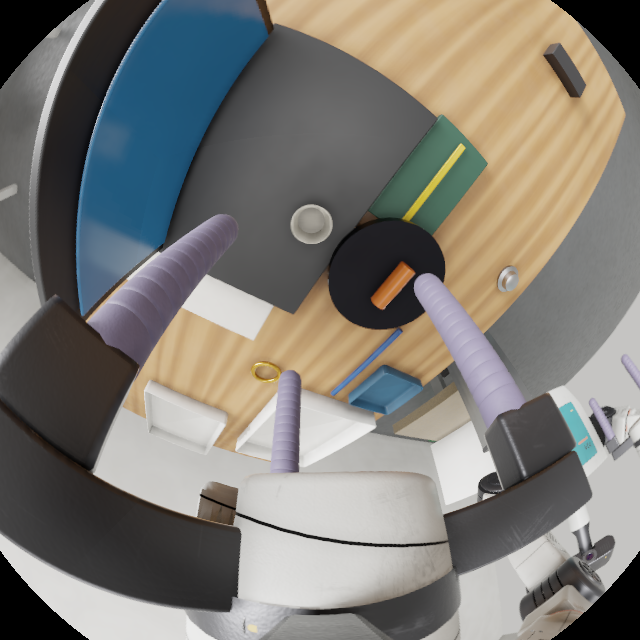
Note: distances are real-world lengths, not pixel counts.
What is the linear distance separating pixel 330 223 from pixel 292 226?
0.144 feet

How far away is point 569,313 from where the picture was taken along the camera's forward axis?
137.4cm

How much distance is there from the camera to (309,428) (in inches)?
24.91

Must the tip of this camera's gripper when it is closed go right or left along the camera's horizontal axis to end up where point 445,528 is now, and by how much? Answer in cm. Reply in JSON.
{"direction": "right", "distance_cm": 3.1}

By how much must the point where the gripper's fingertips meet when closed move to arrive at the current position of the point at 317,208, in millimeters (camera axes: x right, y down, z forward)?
(0, -121, 119)

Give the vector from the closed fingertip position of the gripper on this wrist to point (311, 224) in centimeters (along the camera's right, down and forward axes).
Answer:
(-0.8, -10.8, 13.9)

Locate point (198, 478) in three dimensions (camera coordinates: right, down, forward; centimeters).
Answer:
(-76.4, 99.7, 112.7)

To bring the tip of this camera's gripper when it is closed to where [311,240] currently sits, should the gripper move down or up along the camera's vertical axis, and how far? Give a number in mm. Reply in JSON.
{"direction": "up", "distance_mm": 85}

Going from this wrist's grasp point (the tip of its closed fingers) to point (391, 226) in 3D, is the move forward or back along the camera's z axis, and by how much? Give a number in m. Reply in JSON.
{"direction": "forward", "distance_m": 0.133}

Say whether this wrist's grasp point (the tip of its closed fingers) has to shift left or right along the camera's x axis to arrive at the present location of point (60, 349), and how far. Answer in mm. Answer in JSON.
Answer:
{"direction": "left", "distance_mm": 41}

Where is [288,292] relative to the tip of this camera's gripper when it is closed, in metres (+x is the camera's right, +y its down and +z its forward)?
(-0.044, -0.030, 0.209)

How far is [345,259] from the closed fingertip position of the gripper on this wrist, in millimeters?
178

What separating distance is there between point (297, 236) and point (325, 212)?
1.72 inches

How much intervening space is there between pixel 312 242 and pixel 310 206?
0.044m

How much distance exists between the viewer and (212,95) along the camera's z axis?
5.64 inches

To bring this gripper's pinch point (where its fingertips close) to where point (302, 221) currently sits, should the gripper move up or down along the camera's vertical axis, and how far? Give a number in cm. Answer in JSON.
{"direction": "up", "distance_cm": 11.1}

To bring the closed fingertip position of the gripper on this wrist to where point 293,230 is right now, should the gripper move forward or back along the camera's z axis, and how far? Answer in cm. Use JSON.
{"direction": "forward", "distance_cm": 12.2}

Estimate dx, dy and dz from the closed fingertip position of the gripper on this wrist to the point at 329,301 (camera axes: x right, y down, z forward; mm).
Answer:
(18, -19, 240)

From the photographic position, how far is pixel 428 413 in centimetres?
109.6

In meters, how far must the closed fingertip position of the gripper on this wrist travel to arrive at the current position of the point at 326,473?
0.111
